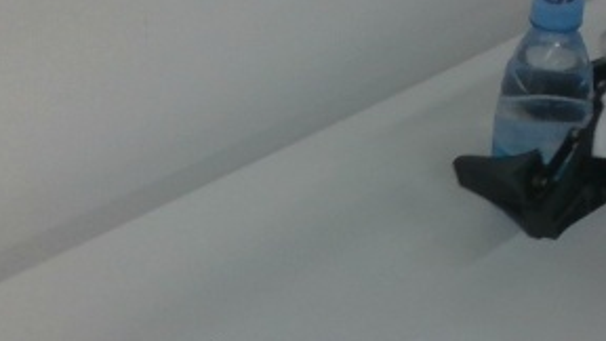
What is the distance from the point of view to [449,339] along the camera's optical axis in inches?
22.05

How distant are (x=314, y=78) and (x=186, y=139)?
117 mm

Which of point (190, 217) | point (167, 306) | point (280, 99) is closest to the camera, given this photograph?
point (167, 306)

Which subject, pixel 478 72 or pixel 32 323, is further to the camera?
pixel 478 72

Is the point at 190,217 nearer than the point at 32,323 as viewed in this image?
No

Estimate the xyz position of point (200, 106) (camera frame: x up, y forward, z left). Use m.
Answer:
(0.047, 0.712, 0.075)

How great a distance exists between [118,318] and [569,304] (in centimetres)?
28.0

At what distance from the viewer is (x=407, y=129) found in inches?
28.33

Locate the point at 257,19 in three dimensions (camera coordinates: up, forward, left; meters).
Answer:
(0.109, 0.701, 0.032)

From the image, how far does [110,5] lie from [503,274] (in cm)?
30.5

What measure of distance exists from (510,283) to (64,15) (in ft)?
1.07

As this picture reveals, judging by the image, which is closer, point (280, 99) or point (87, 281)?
point (87, 281)

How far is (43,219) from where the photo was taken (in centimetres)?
68.5

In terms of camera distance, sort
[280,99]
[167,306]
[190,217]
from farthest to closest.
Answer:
[280,99]
[190,217]
[167,306]

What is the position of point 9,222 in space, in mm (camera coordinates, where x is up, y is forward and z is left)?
(-36, 670, 200)

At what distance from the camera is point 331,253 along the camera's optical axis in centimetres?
62.6

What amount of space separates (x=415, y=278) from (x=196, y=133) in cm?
21.7

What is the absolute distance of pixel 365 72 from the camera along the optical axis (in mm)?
792

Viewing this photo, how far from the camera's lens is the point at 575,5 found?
22.56 inches

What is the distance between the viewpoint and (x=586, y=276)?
1.921 feet

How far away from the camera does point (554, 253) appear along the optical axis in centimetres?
60.3

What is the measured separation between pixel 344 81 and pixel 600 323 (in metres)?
0.32

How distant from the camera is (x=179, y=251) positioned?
0.64 m
